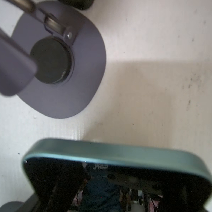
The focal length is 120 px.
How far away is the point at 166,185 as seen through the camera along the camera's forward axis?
0.071m

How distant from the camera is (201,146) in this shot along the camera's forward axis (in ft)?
0.304

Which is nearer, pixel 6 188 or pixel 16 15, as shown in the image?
pixel 16 15

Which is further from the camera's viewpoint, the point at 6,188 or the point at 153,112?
the point at 6,188

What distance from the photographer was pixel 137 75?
0.093m

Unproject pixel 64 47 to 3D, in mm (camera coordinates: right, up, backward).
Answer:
(-32, 43, -94)

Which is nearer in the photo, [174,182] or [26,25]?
[174,182]

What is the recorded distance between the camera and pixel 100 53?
0.094m

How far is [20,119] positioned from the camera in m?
0.114

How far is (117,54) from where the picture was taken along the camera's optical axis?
0.305 ft

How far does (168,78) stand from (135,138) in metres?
0.052

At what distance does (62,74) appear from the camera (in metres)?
0.096

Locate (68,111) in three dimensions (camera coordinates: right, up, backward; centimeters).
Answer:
(-3.3, -0.4, -10.5)

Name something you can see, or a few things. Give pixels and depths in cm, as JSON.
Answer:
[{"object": "empty purple stand", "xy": [58, 91], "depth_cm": 10.4}]

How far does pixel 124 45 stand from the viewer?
9.1 cm

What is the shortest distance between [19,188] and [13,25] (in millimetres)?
142

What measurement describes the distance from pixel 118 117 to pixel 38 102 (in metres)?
0.072
